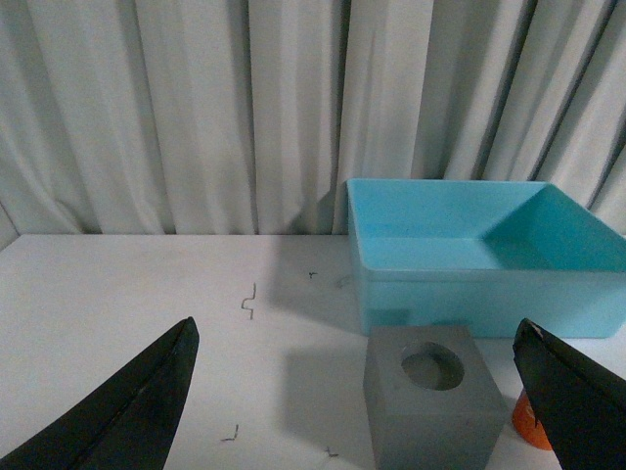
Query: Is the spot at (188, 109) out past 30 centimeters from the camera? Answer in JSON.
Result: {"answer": true}
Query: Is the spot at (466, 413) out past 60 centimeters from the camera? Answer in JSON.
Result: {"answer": false}
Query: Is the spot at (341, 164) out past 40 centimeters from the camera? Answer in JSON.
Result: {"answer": true}
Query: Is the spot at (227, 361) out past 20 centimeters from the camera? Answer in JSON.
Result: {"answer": true}
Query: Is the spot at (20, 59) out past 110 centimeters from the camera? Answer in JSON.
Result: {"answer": false}
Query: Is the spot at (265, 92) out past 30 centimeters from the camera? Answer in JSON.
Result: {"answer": true}
